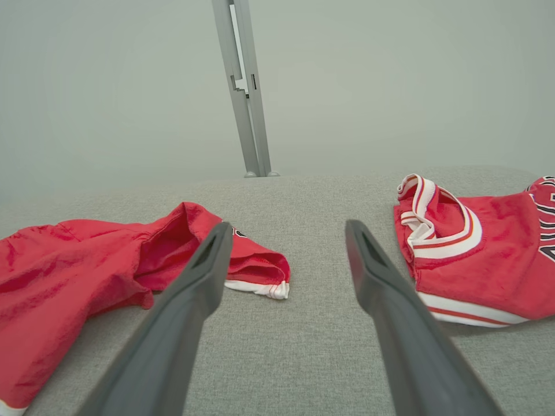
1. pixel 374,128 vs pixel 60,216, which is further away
Pixel 374,128 is further away.
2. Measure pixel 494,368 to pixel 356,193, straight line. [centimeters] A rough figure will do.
27 cm or so.
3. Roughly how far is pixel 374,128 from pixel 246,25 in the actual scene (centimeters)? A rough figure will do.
My estimate is 39 cm.
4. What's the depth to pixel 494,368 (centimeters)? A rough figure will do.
Pixel 494,368 sits about 21 cm away.
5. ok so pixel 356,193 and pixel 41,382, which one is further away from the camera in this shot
That's pixel 356,193.
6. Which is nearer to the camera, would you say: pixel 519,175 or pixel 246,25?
Looks like pixel 519,175.
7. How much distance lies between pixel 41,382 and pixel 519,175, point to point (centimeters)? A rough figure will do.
65 cm or so.
